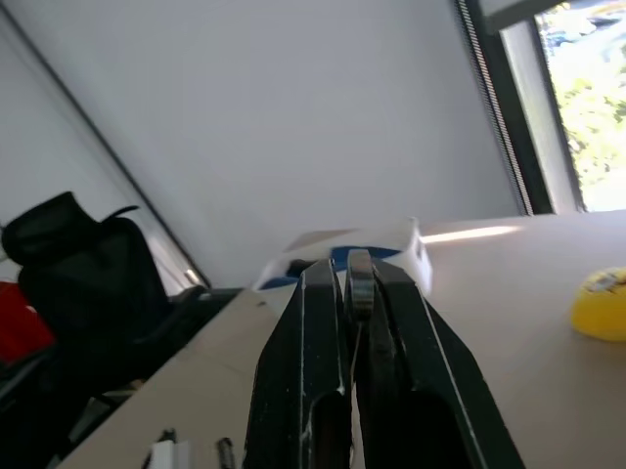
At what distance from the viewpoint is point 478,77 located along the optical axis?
68.7cm

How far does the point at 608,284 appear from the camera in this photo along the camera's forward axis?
28.5cm

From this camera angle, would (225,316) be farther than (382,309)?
Yes

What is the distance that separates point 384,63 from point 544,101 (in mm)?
307

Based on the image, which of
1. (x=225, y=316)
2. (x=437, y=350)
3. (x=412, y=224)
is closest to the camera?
(x=437, y=350)

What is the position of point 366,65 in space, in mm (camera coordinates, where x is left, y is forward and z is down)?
(-114, 784, -347)

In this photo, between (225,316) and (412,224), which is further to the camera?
(225,316)

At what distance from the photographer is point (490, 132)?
73.9 cm

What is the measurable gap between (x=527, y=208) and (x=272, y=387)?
81.9 cm

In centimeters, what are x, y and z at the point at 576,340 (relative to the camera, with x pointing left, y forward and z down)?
(-21.9, 31.5, 8.6)

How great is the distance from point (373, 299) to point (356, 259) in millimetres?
13

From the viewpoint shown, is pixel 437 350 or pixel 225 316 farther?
pixel 225 316

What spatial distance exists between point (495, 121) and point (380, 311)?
741 millimetres

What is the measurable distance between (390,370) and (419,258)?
428 millimetres

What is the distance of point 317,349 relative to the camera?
63 mm

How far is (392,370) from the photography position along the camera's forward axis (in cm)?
6.3

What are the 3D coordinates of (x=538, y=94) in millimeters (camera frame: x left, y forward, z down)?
(-421, 708, -262)

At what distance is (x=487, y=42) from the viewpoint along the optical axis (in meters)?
0.640

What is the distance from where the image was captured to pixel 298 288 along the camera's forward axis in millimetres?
79

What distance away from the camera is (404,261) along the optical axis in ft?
1.486

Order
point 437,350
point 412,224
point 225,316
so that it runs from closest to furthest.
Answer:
1. point 437,350
2. point 412,224
3. point 225,316

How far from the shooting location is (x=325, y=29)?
79.7cm

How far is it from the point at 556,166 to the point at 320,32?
0.545m
